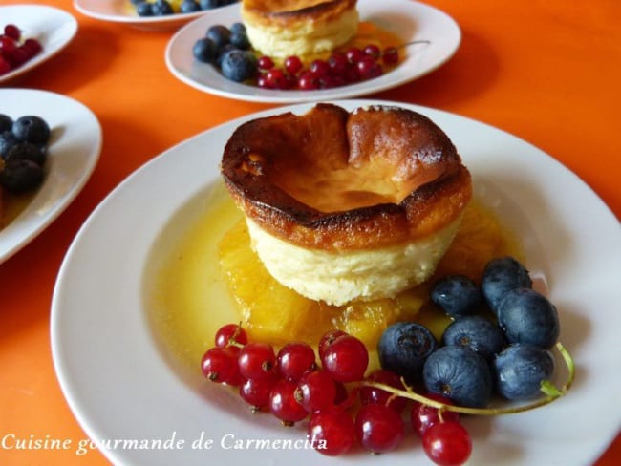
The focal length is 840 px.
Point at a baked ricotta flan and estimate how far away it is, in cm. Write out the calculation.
Pixel: (347, 199)
Opposite edges: (224, 180), (461, 214)
Size in pixels = sqrt((461 - 224)**2 + (214 - 180)**2) = 239 px
Real size ~ 7.1 cm
Depth = focal length * real size / size in pixels = 840 * 7.1 / 239 = 25.0 cm
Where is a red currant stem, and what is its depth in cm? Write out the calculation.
Pixel: (486, 411)
Opposite edges: (364, 386), (570, 386)
Size in pixels = 570 - 364 = 206 px
Real size ~ 5.0 cm
Depth = focal length * real size / size in pixels = 840 * 5.0 / 206 = 20.4 cm
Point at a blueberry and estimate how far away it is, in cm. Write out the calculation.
Pixel: (459, 376)
Opposite edges: (427, 359), (491, 392)
Size in pixels = sqrt((491 - 427)**2 + (392 - 359)**2) = 72 px
Real size ~ 1.8 cm
Depth = focal length * real size / size in pixels = 840 * 1.8 / 72 = 21.0 cm
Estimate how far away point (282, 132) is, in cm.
27.3
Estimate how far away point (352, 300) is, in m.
0.249
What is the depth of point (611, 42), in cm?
37.6
